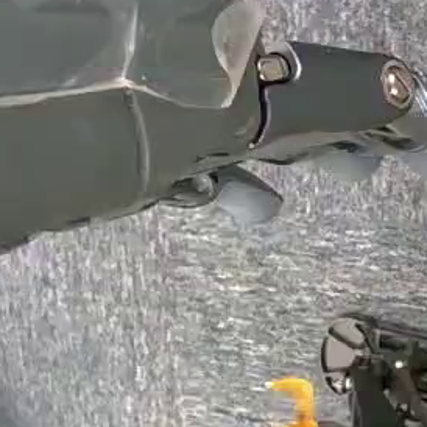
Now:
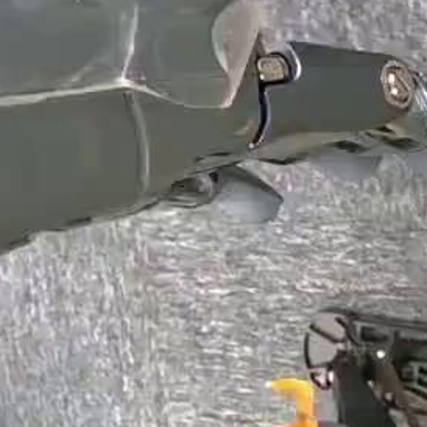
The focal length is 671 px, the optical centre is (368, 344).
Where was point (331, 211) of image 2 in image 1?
[357, 216]
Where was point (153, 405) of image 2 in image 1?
[165, 397]
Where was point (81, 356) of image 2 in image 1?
[96, 343]
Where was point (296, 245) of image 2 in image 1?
[320, 248]
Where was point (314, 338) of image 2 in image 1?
[331, 343]
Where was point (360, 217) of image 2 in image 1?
[386, 224]
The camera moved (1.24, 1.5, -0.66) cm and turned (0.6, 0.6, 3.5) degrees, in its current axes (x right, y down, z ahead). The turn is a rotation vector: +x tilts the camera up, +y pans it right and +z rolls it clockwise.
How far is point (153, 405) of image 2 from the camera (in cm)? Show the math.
In image 1: (165, 397)
Lens distortion: small
Without the rotation = (165, 397) rotated by (-0.6, -0.6, -3.5) degrees = (161, 417)
Shift in y = 417 - 405 = 12 px
Pixels from centre = 417 - 344 = 73 px
Depth = (focal length * move down - pixels from centre * move ahead) / shift = (671 * 1.5 - 73 * (-0.66)) / 12 = (1006.5 - (-48.18)) / 12 = 1054.68 / 12 = 87.9 cm
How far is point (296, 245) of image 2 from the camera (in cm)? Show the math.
In image 1: (320, 248)
Lens distortion: small
Without the rotation = (320, 248) rotated by (-0.6, -0.6, -3.5) degrees = (307, 258)
Shift in y = 258 - 245 = 13 px
Pixels from centre = 258 - 344 = -86 px
Depth = (focal length * move down - pixels from centre * move ahead) / shift = (671 * 1.5 - (-86) * (-0.66)) / 13 = (1006.5 - 56.76) / 13 = 949.74 / 13 = 73.1 cm
